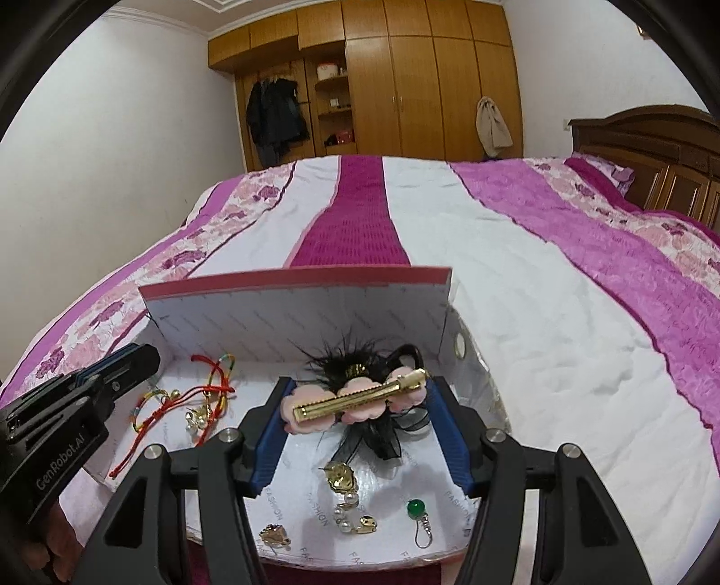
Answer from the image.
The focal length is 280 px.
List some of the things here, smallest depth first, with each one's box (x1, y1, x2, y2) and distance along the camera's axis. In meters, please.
1. gold hair claw: [260, 524, 291, 548], 0.103 m
2. gold hair claw: [292, 369, 429, 423], 0.109 m
3. green bead earring: [407, 499, 433, 549], 0.115 m
4. pearl earring: [323, 462, 378, 534], 0.133 m
5. black feather hair tie: [303, 337, 429, 464], 0.169 m
6. white cardboard box: [86, 266, 509, 570], 0.207 m
7. beige coat: [476, 96, 513, 158], 1.848 m
8. black jacket: [246, 79, 309, 166], 2.301 m

